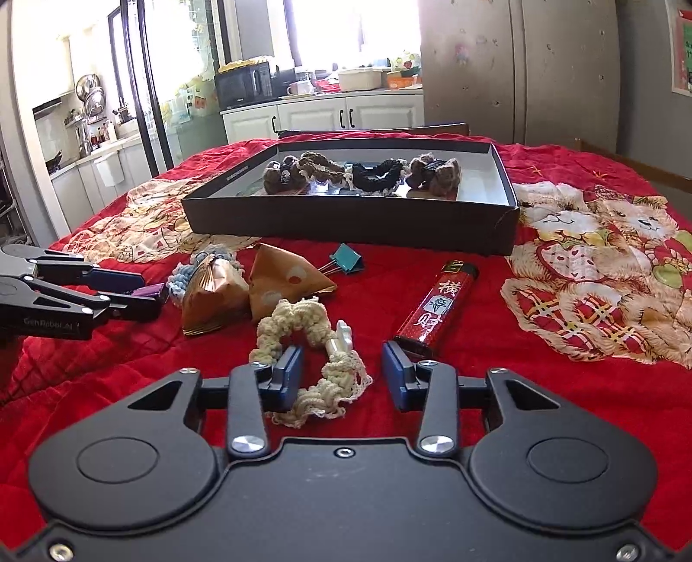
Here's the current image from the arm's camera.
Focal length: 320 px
Would you say the point at (189,50) or the point at (546,398) is farther from the camera? Answer in a sentence.
It's the point at (189,50).
What's the depth of the point at (118,91) in this frame? Tell me briefly.
Close to 2.547m.
Report the depth value at the point at (607,215). Tell me briefly.
0.264m from the camera.
Can you tell if the point at (349,14) is closer to the camera than the point at (336,315)? Return a boolean.
False
